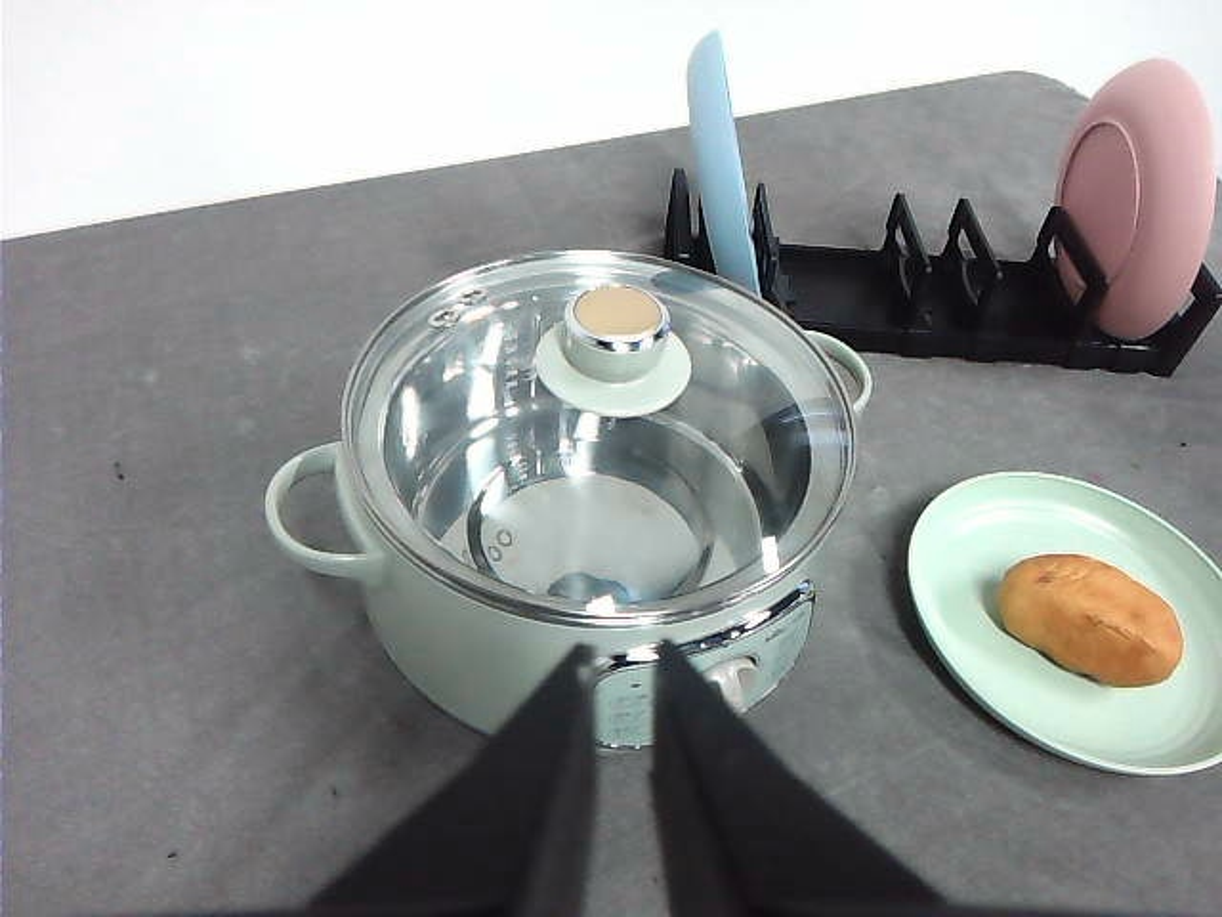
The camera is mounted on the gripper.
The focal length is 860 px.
From where the picture was taken, the potato at pixel [1089, 619] is about 470 millimetres away.
The potato at pixel [1089, 619] and the green plate at pixel [955, 572] sit about 88 millimetres from each other.
The span of the potato at pixel [1089, 619] from edge to edge is 64 millimetres.
